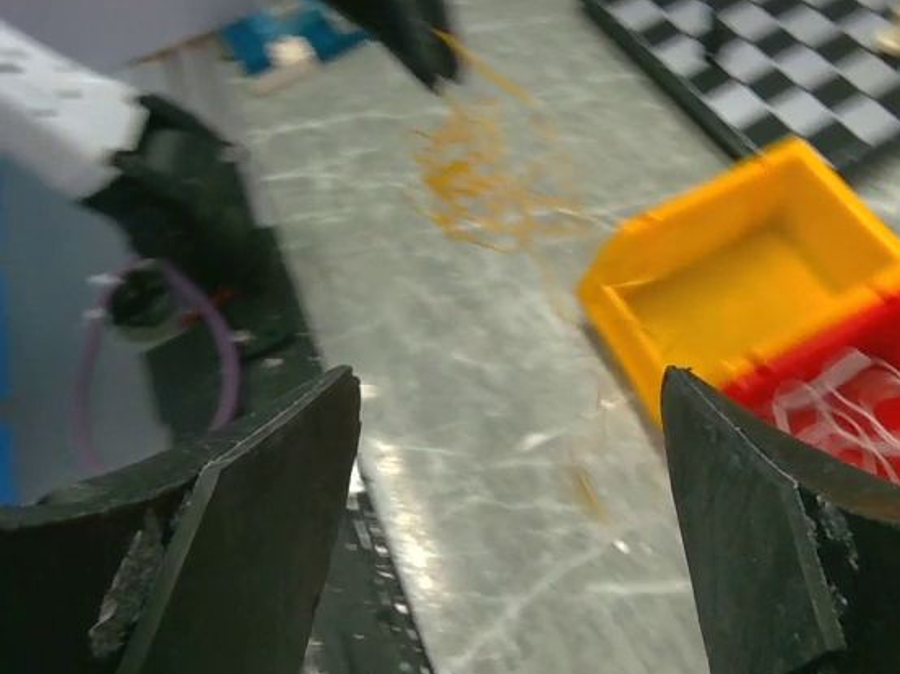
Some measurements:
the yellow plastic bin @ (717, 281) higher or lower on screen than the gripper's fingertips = higher
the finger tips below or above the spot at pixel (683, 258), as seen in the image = below
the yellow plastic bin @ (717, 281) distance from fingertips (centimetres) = 35.6
